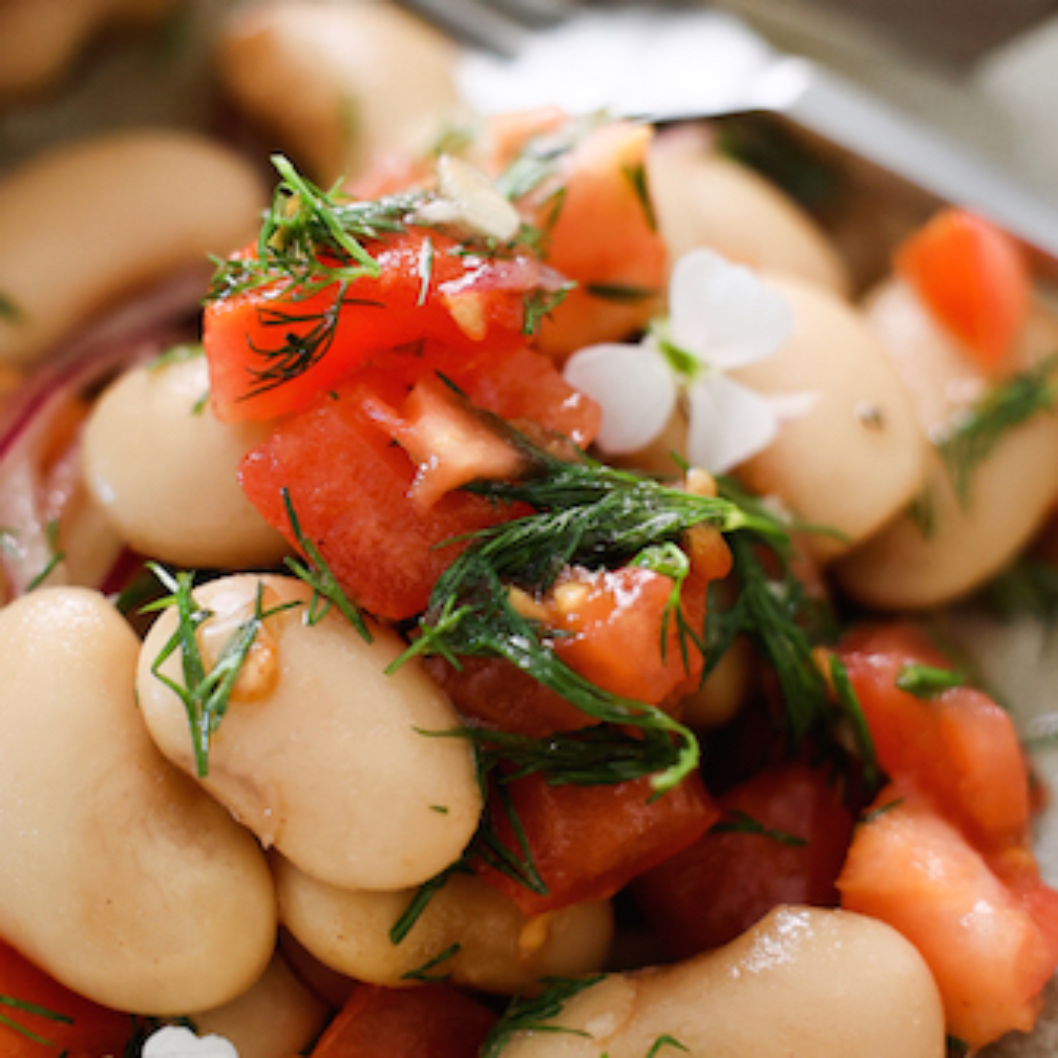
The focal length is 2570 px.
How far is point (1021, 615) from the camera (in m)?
0.182
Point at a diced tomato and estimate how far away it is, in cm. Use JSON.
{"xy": [360, 322], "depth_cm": 15.3}
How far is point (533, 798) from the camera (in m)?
0.154
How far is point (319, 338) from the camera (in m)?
0.152
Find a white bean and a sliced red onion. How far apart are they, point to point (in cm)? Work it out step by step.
White bean: at (750, 1053), depth ≈ 15.1 cm
Sliced red onion: at (36, 417), depth ≈ 17.8 cm
Offset across the image ≈ 6.1 cm
Depth offset = 17.8 − 15.1 = 2.7 cm
Straight-line distance = √(offset across the image² + depth offset²) = √(6.1² + 2.7²) = 6.7 cm
